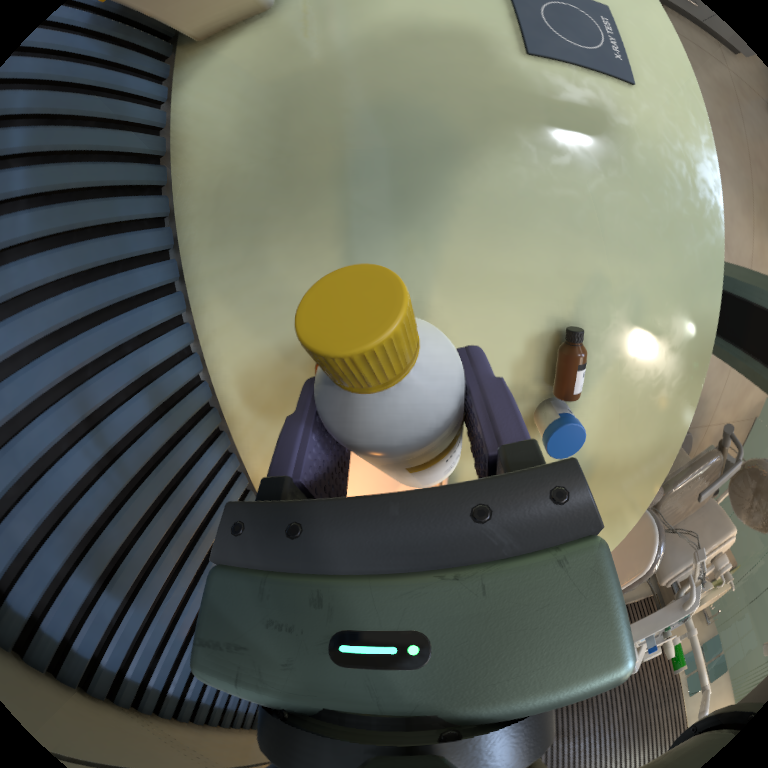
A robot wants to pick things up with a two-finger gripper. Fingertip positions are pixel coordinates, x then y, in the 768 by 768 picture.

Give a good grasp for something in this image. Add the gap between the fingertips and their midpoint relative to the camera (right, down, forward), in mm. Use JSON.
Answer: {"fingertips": [[534, 362], [595, 361]], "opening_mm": 75, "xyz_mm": [191, -23, 274]}

